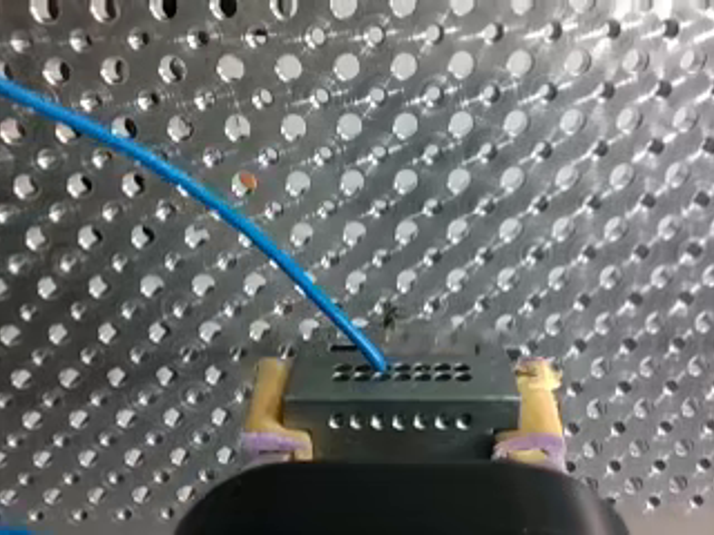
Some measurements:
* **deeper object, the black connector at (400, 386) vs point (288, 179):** Point (288, 179)
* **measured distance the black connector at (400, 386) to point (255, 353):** 16.9 centimetres
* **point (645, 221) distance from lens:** 24.9 centimetres
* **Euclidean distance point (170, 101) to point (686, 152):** 18.5 centimetres
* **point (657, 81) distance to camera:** 23.2 centimetres
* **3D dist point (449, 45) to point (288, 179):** 7.4 centimetres
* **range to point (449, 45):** 23.1 centimetres
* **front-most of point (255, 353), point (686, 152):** Point (686, 152)
